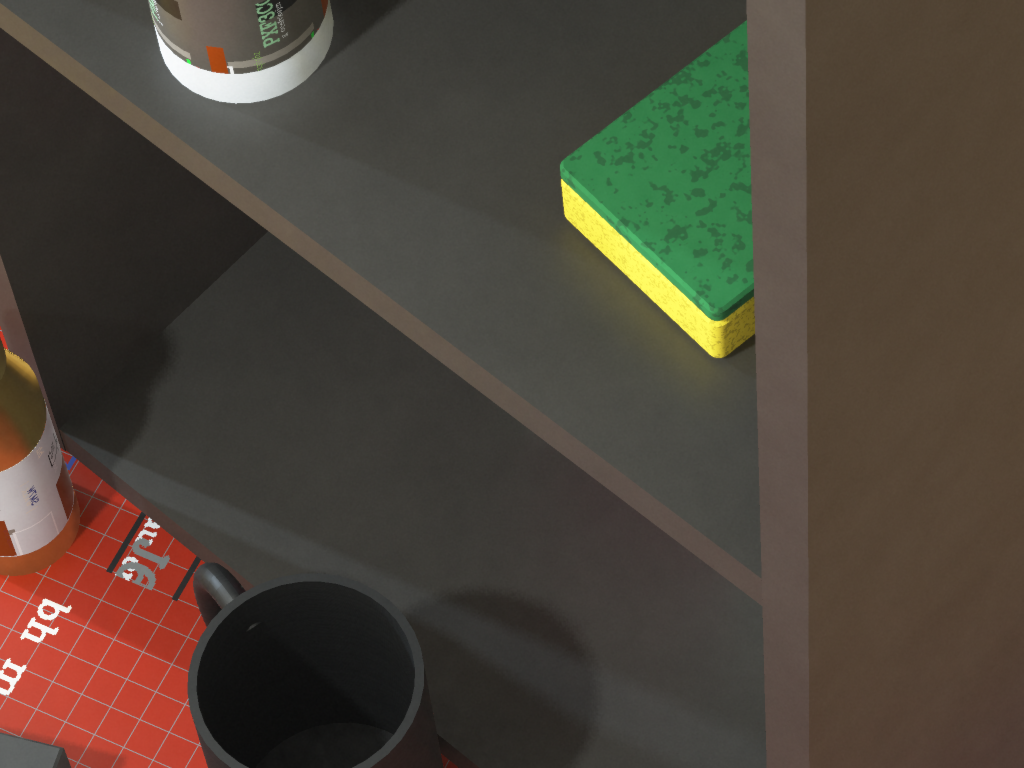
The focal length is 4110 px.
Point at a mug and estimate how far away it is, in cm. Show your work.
Position in the image: (307, 676)
Endpoints: (190, 664), (423, 664)
Size in pixels = 423 - 190 = 233 px
Real size: about 7.6 cm
Distance from the camera = focal length * real size / size in pixels = 4110 * 7.6 / 233 = 134.1 cm
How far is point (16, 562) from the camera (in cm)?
146.7
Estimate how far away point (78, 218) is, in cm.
140.8
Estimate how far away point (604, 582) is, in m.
1.441
